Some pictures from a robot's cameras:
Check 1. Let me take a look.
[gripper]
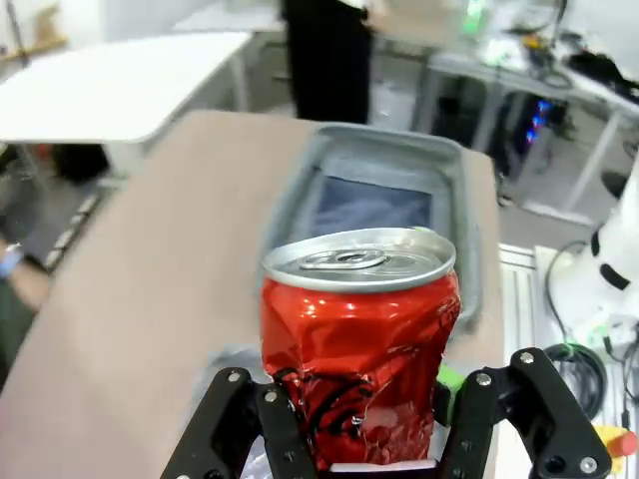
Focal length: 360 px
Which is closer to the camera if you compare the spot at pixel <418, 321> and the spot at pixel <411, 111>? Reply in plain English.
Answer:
The spot at pixel <418, 321>, I think.
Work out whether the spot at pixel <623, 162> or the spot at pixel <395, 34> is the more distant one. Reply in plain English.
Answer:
The spot at pixel <623, 162> lies farther out.
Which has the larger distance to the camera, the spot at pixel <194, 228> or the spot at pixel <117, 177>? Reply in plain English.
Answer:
I think the spot at pixel <117, 177>.
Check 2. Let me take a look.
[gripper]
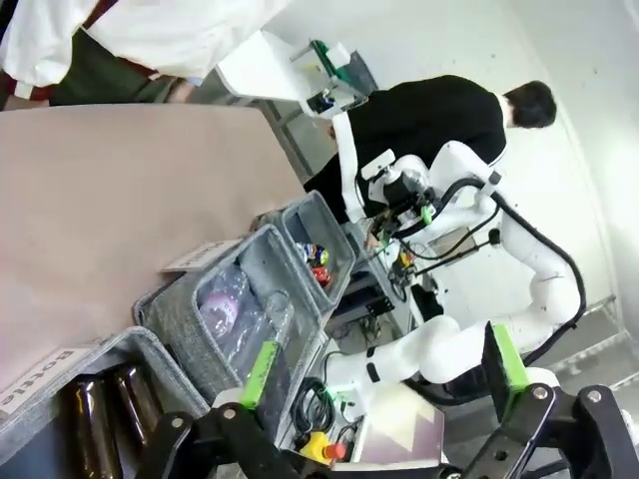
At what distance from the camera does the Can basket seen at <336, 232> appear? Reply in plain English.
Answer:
About 1.0 m from the camera.
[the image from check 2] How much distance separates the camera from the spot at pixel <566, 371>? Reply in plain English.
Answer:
Its depth is about 2.7 m.
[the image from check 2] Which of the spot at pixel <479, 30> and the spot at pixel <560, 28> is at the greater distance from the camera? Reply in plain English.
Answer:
It would be the spot at pixel <479, 30>.
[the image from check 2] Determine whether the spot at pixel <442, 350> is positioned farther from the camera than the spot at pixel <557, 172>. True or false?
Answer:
False.
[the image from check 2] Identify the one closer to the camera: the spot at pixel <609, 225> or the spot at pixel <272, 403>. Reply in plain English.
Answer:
Going with the spot at pixel <272, 403>.
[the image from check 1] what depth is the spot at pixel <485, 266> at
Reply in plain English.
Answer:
Around 0.4 m.
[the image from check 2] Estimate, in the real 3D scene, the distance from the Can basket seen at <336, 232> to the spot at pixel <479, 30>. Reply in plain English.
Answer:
Close to 2.9 m.
